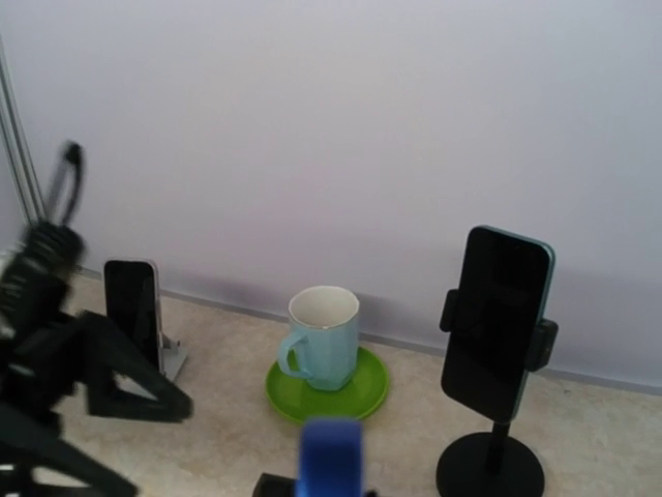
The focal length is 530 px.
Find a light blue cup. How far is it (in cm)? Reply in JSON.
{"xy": [323, 339], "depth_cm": 57.8}
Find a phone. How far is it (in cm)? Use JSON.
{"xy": [507, 266], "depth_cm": 36.9}
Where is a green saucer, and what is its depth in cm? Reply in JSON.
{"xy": [297, 401], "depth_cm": 62.4}
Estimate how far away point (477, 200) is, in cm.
60.5
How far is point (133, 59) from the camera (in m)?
0.698
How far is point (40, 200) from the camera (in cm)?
92.2
